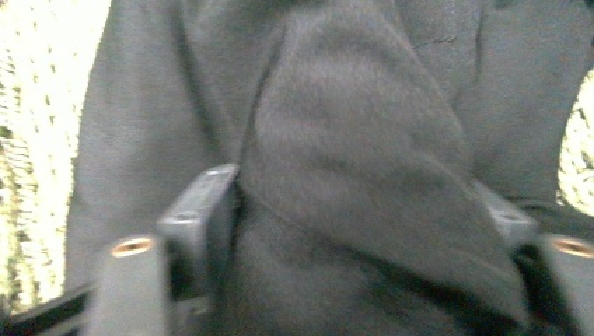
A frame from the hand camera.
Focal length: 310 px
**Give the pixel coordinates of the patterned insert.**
not visible

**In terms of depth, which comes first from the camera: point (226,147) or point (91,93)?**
point (226,147)

